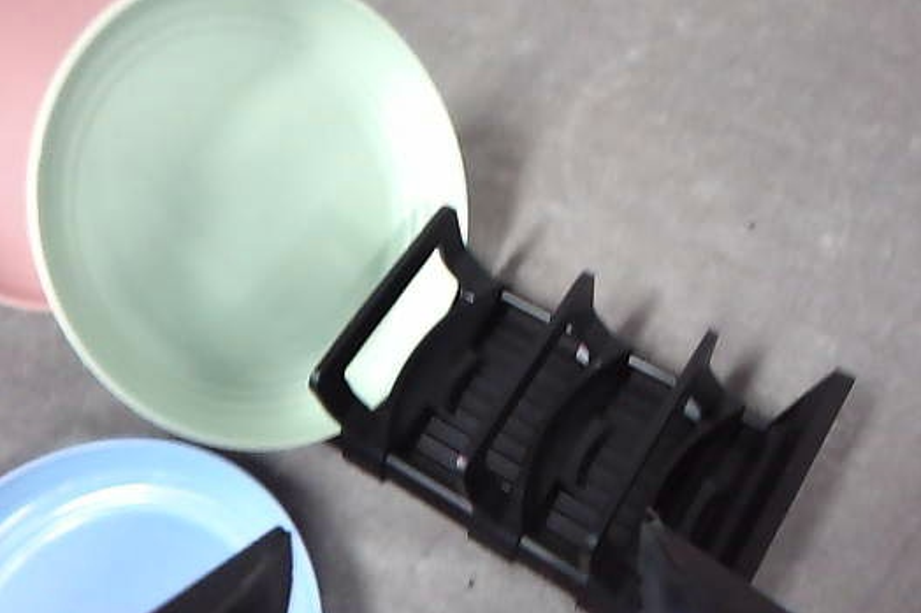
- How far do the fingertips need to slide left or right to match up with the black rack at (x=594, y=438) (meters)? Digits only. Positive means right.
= 0.061
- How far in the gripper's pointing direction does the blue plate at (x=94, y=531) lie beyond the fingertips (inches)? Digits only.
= 8.5
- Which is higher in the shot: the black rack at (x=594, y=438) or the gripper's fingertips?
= the black rack at (x=594, y=438)
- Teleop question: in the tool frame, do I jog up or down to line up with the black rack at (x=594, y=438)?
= down
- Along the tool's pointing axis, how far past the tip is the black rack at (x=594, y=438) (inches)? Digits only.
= 8.8
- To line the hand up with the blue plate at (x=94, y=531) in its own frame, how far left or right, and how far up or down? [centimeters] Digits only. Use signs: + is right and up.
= [-17.3, -13.8]
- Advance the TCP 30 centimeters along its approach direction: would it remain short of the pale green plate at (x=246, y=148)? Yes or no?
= no
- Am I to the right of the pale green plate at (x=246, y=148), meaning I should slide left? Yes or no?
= yes
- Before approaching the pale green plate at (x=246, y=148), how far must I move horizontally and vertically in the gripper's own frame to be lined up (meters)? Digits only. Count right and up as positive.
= [-0.094, 0.034]
